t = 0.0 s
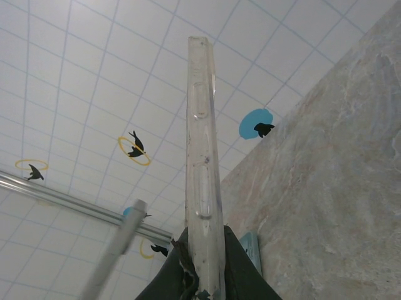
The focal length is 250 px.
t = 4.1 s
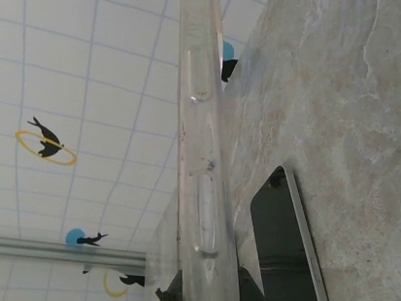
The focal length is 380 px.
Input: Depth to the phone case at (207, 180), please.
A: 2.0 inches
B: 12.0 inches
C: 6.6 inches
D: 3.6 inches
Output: D
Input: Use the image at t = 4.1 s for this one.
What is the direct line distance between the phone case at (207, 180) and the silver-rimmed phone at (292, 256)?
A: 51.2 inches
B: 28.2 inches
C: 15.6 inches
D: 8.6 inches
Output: D
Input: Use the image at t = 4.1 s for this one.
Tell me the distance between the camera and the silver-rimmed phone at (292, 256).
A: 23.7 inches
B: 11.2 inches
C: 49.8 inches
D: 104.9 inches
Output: B
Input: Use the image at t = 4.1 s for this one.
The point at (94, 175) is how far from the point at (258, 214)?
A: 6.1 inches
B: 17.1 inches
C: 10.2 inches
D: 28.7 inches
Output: B
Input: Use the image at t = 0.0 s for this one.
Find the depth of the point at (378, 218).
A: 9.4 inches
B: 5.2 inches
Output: A
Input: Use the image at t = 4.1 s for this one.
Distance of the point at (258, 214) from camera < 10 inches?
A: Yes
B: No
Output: B
